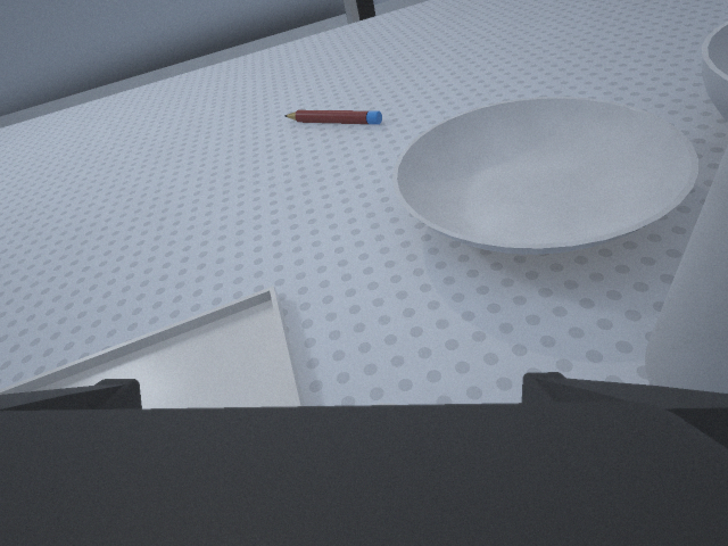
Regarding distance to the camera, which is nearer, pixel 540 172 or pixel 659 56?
pixel 540 172

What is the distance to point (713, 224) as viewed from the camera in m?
0.120

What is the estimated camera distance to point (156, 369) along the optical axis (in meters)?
0.230

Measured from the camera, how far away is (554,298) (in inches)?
8.30

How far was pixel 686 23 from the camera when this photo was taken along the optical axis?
41.5cm

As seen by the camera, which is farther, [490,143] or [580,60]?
[580,60]

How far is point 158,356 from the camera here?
23.6 cm

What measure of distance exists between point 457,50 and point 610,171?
310 mm

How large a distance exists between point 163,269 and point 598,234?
0.915ft

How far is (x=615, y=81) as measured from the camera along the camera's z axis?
360 mm

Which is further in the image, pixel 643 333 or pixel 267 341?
pixel 267 341

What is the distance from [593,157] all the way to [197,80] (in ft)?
1.944

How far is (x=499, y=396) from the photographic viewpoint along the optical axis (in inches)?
7.10

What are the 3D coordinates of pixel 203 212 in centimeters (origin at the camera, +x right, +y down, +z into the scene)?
(-13.3, -5.0, 34.9)

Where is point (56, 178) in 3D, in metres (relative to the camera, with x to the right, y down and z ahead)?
(-0.347, -0.107, 0.477)

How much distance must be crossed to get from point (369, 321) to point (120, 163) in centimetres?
39.3

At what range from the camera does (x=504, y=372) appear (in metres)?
0.188
